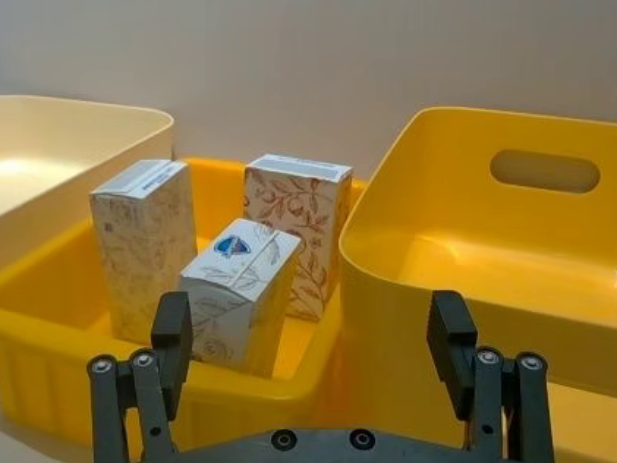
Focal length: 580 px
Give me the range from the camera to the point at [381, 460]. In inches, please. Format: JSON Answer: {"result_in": 4.6}
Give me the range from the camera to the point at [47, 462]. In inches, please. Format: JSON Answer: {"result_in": 11.0}
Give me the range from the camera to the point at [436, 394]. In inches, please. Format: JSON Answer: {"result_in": 9.1}
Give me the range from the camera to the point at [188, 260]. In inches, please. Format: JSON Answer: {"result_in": 14.8}
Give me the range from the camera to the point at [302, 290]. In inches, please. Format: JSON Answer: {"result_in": 14.9}
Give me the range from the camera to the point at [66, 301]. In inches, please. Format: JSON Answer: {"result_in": 13.3}
